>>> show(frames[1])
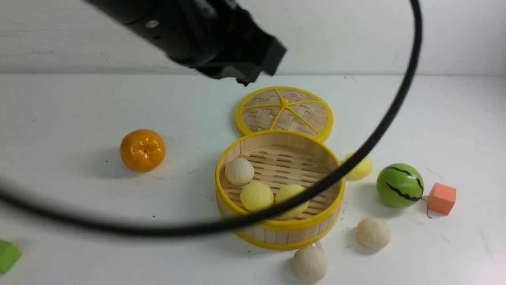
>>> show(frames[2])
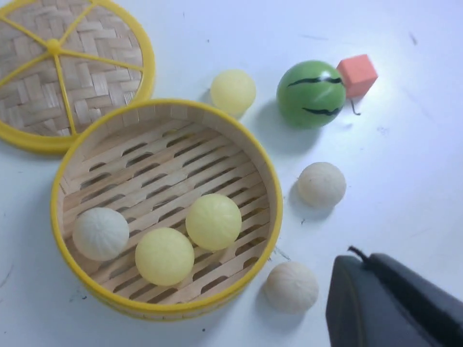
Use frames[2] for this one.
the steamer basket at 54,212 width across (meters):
0.218
